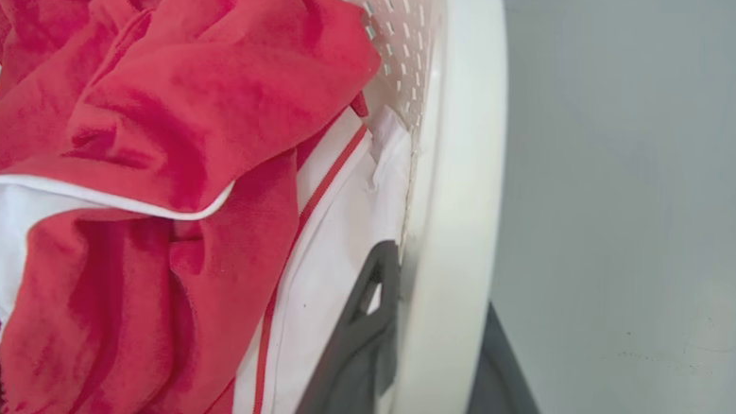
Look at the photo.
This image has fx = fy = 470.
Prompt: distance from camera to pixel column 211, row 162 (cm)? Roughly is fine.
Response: 13 centimetres.

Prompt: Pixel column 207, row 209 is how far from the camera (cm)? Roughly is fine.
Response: 13 centimetres.

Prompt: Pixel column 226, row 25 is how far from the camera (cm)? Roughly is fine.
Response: 13 centimetres.

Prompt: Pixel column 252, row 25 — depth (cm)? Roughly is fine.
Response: 13 centimetres.

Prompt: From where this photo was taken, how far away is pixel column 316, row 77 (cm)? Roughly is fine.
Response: 14 centimetres.

